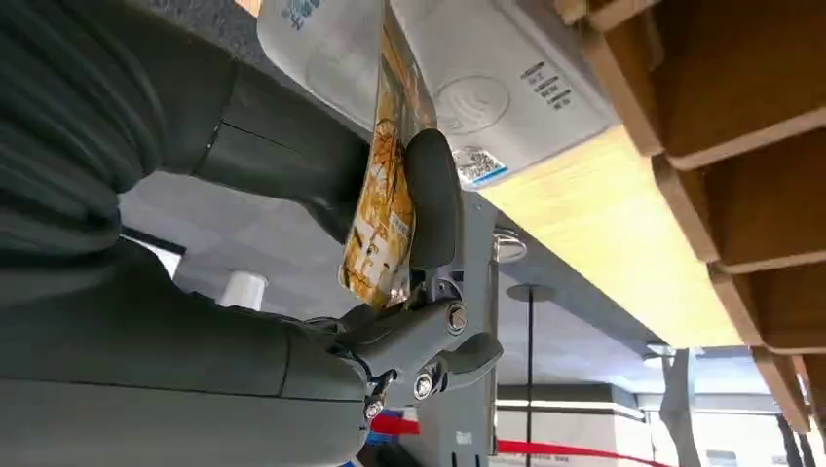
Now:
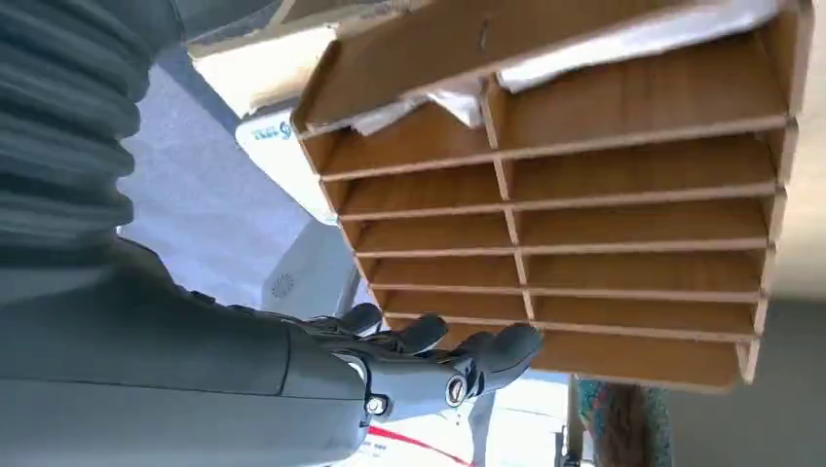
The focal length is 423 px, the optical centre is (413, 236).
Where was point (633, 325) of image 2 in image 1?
out of view
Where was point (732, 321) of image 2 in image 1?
out of view
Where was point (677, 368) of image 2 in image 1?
out of view
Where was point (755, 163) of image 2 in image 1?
out of view
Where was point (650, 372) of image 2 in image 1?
out of view
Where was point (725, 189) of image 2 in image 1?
out of view
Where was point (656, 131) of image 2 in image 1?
out of view
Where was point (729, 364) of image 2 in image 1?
out of view
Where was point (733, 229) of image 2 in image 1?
out of view
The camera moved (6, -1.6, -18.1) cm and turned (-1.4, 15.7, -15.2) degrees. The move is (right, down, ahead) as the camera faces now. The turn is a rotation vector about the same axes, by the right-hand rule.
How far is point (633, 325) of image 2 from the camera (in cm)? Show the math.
Match in image 1: out of view, so can't triangulate
Depth by eye ≈ 21.4 cm
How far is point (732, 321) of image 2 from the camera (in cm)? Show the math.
Match in image 1: out of view, so can't triangulate
Depth by eye ≈ 19.6 cm
